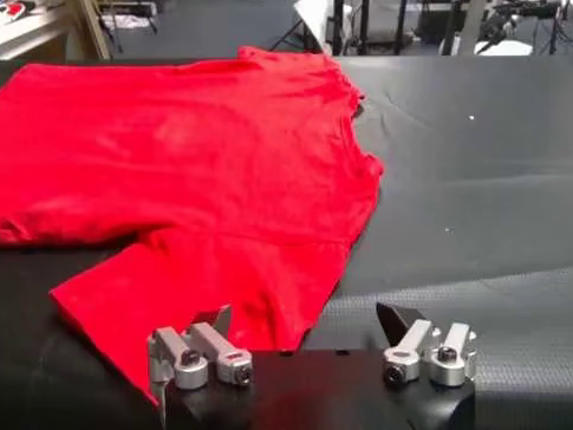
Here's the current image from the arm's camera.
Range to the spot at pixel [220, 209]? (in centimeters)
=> The depth is 33.3 cm.
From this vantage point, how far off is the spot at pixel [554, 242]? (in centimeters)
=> Somewhere near 29.8 cm.
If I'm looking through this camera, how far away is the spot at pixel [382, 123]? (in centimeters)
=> Around 46.2 cm.
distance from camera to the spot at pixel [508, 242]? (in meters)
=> Somewhere near 0.300 m.
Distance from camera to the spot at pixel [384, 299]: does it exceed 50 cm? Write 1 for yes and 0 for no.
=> 0
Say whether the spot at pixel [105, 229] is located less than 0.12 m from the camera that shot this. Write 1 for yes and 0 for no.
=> 0
